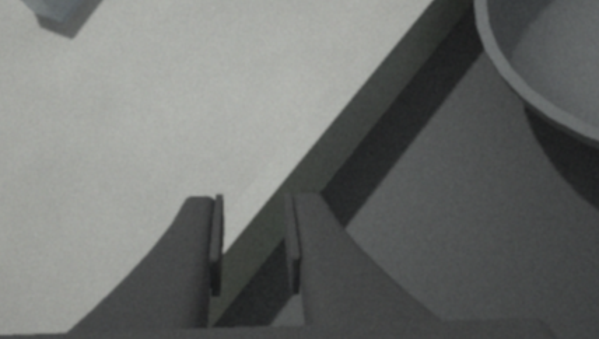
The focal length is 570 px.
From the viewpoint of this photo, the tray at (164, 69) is 212 mm away.
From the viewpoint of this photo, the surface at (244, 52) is 204 mm away.
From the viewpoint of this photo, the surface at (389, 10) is 194 mm away.
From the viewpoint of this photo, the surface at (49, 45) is 237 mm away.
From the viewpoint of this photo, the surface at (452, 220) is 162 mm away.
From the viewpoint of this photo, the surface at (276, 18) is 207 mm away.
